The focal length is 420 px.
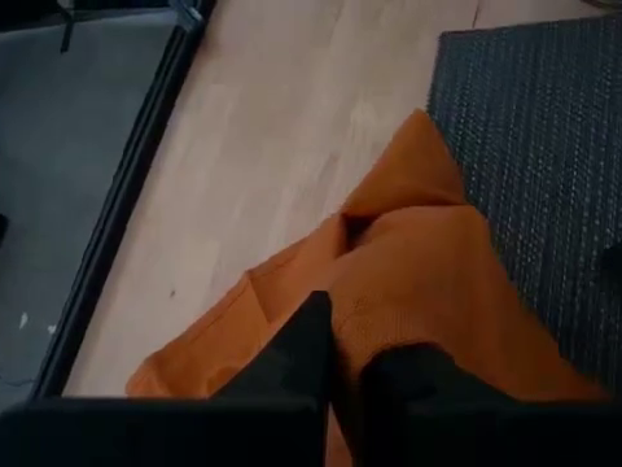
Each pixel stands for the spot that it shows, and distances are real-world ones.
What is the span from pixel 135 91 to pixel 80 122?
12.47 inches

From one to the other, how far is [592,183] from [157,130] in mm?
409

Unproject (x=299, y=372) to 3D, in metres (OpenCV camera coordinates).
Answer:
(-0.002, 0.021, 0.064)

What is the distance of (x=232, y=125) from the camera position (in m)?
0.429

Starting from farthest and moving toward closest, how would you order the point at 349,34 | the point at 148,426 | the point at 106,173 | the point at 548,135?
the point at 106,173
the point at 349,34
the point at 548,135
the point at 148,426

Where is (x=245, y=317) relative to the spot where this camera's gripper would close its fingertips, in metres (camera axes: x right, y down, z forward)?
(-0.056, 0.045, 0.214)

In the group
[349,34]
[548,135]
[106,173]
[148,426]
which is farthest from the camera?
[106,173]

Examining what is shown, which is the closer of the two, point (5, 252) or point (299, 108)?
point (299, 108)

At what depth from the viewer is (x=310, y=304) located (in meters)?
0.097

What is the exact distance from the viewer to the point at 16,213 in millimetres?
1827

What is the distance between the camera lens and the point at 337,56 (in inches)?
16.14

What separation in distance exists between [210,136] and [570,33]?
1.065 feet

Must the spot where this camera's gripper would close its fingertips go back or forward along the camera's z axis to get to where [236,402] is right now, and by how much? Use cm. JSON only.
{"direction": "back", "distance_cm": 7.5}

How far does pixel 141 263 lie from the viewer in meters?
0.414

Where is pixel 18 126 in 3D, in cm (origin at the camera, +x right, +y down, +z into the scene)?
(-148.3, -54.3, 204.8)

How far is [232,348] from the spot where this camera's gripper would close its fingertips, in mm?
229

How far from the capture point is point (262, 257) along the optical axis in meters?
0.366

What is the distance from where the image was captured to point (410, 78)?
37.3 centimetres

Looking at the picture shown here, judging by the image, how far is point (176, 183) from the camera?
432 mm

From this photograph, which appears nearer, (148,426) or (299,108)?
(148,426)

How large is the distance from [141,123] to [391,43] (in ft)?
0.916

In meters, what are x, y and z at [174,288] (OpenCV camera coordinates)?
(-0.129, 0.052, 0.389)

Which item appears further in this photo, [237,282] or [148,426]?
[237,282]

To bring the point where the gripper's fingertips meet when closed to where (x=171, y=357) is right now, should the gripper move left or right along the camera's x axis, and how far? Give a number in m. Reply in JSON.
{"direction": "left", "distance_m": 0.115}

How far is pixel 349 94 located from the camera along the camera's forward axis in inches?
15.38

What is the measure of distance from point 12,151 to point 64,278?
882 mm

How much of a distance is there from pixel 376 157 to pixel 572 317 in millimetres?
183
